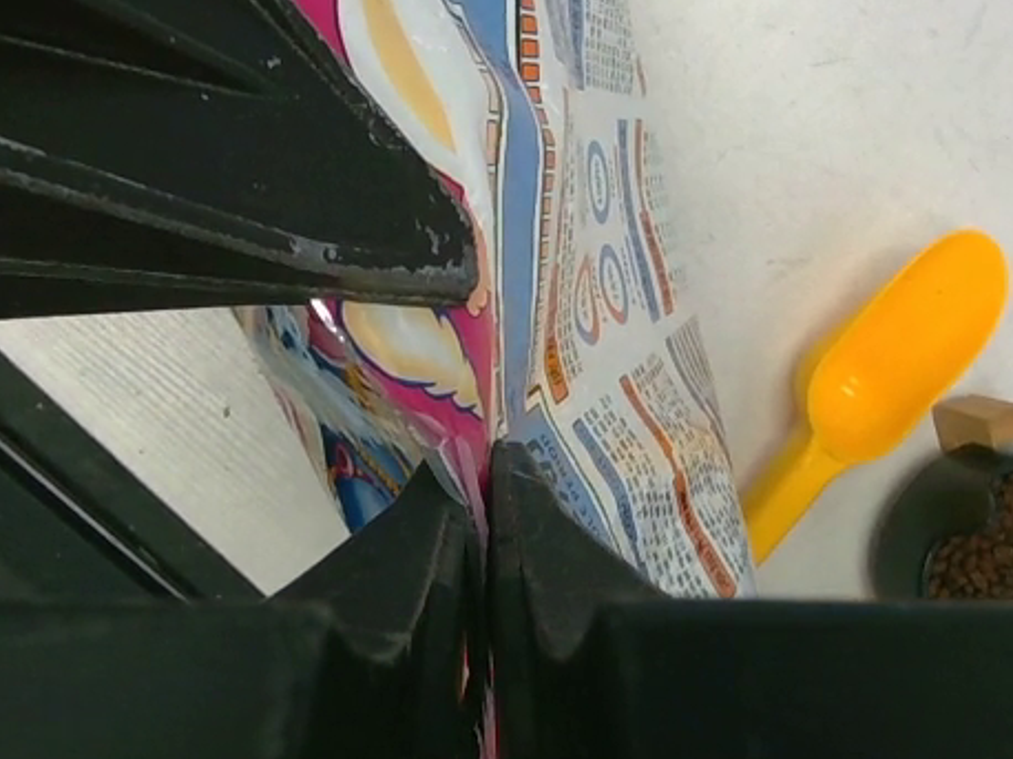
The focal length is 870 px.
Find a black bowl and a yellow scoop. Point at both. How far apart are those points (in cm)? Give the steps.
Black bowl: at (949, 498), depth: about 40.9 cm
Yellow scoop: at (865, 383), depth: about 40.9 cm
Difference in the image plane: about 6.8 cm
Depth difference = 40.9 - 40.9 = 0.0 cm
Straight-line distance = sqrt(difference in the image plane^2 + depth difference^2) = sqrt(6.8^2 + 0.0^2) = 6.8 cm
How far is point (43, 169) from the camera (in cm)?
7.6
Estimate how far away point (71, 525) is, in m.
0.400
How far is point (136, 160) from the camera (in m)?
0.087
